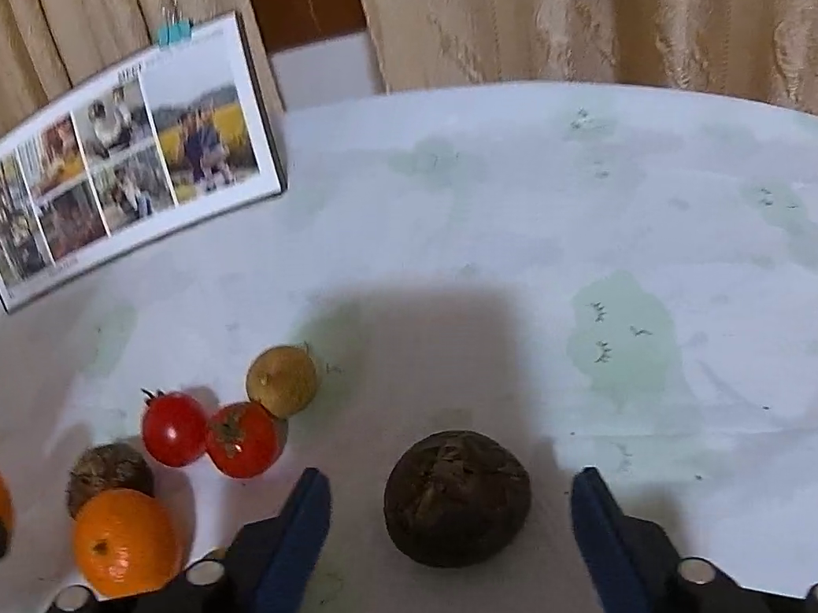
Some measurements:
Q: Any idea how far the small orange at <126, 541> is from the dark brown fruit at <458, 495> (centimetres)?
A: 10.3
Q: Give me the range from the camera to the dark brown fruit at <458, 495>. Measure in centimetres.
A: 12.3
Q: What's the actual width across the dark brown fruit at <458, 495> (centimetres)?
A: 3.9
